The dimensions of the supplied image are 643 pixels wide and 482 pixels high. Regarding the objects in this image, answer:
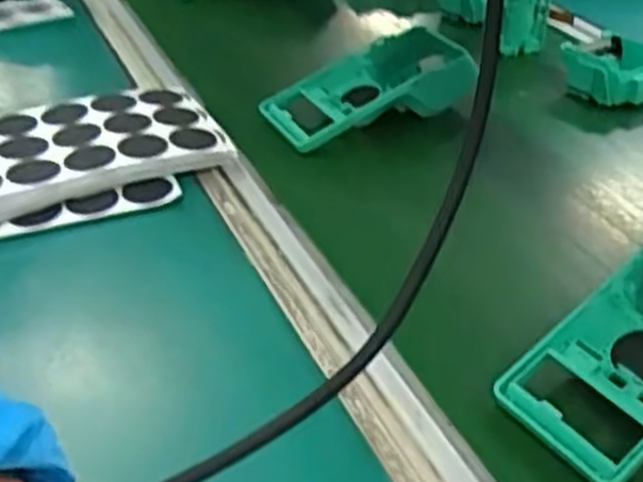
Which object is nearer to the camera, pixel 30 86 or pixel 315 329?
pixel 315 329

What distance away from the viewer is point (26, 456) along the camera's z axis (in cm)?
31.0

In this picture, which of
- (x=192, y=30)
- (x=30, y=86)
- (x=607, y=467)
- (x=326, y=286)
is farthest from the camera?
(x=192, y=30)

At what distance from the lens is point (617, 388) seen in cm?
41.5

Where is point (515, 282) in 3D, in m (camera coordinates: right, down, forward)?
(0.144, 0.031, 0.590)

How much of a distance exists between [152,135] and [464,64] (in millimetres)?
277

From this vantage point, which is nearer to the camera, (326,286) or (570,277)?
(326,286)

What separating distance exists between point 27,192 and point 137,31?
1.132 ft

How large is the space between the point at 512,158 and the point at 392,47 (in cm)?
17.8

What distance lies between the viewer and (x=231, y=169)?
61.4 cm

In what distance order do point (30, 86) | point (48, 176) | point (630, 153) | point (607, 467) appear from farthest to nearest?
point (30, 86)
point (630, 153)
point (48, 176)
point (607, 467)

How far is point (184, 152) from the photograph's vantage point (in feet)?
1.97

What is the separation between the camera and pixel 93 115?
2.069 feet

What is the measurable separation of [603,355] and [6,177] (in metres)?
0.40

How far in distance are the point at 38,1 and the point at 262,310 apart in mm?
554

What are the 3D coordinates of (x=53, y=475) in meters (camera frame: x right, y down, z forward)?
(-0.103, 0.091, 0.329)

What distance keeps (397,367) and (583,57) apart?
0.41 meters

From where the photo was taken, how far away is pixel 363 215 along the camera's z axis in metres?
0.65

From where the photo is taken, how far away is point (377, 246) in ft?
2.16

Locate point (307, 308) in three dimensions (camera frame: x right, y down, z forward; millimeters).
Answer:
(-8, 40, 494)

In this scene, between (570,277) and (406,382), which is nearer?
(406,382)

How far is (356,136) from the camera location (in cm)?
67.7

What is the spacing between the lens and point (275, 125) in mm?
690
